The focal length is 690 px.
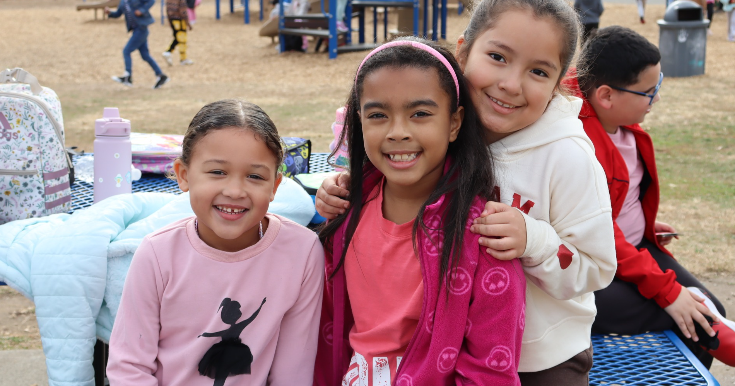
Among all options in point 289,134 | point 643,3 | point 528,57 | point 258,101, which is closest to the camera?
point 528,57

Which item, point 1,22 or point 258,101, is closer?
point 258,101

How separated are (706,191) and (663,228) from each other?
345 centimetres

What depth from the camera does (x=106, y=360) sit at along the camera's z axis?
8.32 feet

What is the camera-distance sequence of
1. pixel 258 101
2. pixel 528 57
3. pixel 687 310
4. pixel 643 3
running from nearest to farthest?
pixel 528 57 < pixel 687 310 < pixel 258 101 < pixel 643 3

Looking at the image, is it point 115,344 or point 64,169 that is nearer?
point 115,344

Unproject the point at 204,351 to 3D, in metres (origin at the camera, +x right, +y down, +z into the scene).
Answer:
(-0.43, 0.41, 1.80)

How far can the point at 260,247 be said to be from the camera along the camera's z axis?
184cm

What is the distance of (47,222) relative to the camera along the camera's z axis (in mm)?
2250

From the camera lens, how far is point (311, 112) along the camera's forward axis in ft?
29.9

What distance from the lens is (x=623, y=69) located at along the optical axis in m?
2.31

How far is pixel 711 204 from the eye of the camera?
5482 millimetres

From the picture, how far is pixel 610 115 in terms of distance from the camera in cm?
234

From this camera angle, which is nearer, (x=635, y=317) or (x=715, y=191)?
(x=635, y=317)

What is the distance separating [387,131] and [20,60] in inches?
567

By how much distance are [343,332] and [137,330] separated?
55cm

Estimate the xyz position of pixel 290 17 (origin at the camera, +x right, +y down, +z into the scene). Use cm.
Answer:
(-161, -369, 1438)

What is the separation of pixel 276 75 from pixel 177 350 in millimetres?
11053

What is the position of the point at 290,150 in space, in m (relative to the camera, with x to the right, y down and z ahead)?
(-0.33, -0.18, 2.90)

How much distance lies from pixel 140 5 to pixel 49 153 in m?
10.5

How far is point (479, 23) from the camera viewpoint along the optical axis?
1809 millimetres

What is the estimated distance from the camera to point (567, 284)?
1.66 meters

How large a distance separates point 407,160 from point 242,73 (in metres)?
11.5
